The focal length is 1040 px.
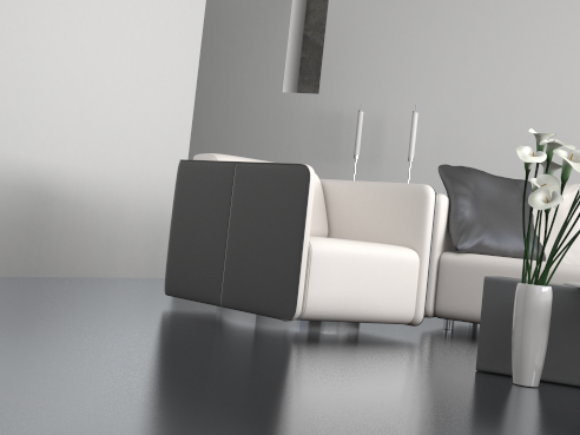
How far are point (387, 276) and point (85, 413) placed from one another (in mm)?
2461

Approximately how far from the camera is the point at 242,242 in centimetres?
427

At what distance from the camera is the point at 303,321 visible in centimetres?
428

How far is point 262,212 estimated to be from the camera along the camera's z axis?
4.19 meters

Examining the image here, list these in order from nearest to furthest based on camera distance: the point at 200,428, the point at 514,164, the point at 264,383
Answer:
the point at 200,428
the point at 264,383
the point at 514,164

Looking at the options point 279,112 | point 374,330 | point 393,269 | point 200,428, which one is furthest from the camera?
point 279,112

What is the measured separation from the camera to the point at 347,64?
8017 mm

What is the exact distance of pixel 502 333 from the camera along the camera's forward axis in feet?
11.5

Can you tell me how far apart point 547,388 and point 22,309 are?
1849 mm

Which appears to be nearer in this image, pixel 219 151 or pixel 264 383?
pixel 264 383

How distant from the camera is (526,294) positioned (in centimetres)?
326

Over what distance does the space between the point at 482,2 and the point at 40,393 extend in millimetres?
6106

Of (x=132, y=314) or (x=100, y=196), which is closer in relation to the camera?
(x=132, y=314)

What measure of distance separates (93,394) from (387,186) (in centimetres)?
264

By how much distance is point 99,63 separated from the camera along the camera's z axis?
5.86 meters

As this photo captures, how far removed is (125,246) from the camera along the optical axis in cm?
632

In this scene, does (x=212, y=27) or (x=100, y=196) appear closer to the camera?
(x=100, y=196)

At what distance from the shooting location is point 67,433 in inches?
71.6

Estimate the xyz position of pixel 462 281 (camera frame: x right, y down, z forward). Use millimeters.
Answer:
(825, 301, 5073)

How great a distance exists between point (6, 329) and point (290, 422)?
130cm

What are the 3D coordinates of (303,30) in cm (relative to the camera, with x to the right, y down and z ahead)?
(11, -154, 848)

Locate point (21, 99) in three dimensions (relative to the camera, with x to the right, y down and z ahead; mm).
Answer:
(-1384, -607, 5260)

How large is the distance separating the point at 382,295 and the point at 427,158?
3.54 meters
